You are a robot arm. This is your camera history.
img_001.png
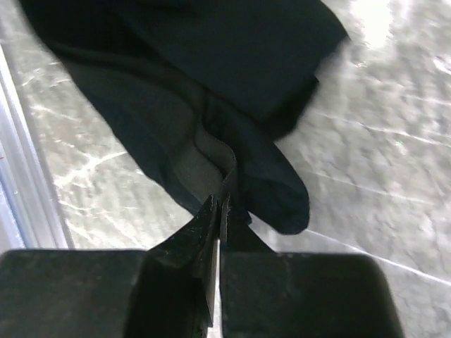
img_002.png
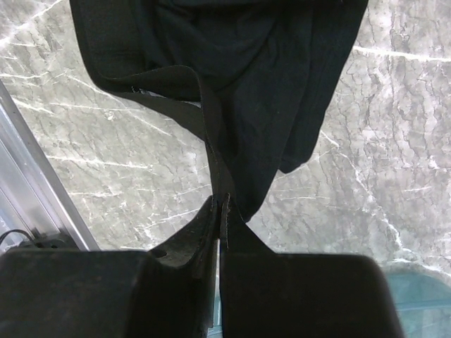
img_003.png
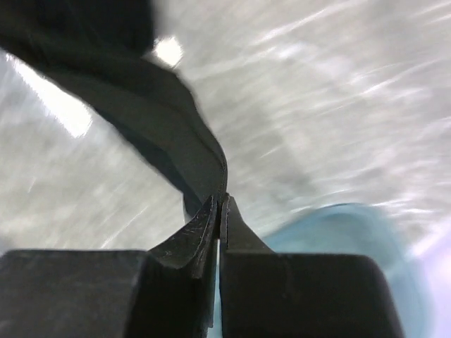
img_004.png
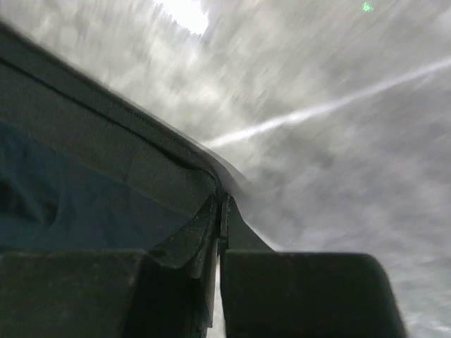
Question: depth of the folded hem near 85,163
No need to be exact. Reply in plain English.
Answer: Estimated at 0.16 m.

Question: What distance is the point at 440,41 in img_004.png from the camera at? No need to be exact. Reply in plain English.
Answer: The camera is 0.09 m from the point at 440,41 in img_004.png.

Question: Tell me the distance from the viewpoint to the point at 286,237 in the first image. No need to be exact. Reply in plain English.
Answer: That's 0.19 m.

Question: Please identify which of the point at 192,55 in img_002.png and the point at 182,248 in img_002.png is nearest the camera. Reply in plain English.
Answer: The point at 182,248 in img_002.png sits closer.

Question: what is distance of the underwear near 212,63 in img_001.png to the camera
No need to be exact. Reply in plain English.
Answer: Its depth is about 0.17 m.

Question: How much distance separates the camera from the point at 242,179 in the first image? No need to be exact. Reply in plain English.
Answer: The camera is 0.18 m from the point at 242,179 in the first image.

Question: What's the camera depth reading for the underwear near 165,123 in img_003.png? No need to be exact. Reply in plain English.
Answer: I'd estimate 0.34 m.

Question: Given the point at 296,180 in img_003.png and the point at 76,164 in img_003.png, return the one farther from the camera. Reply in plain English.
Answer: That would be the point at 296,180 in img_003.png.

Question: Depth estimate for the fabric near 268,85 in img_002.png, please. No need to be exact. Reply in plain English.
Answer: Maybe 0.23 m.

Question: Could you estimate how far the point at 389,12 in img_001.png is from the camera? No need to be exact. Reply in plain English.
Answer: It's about 0.13 m away.

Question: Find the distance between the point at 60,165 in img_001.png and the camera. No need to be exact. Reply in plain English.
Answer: I'd say 0.25 m.

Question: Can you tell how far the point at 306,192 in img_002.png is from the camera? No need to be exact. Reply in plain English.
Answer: I'd estimate 0.28 m.

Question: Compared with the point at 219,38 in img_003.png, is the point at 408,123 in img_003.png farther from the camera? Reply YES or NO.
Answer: YES

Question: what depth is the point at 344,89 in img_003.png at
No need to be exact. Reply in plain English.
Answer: Somewhere near 0.39 m.

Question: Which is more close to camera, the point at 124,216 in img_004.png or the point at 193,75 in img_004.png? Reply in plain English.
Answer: The closer one is the point at 193,75 in img_004.png.

